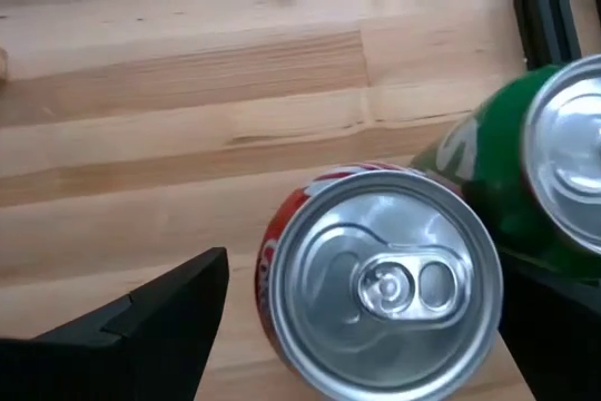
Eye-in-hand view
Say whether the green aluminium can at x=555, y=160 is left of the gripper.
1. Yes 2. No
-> 2
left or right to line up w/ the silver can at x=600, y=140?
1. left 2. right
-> 2
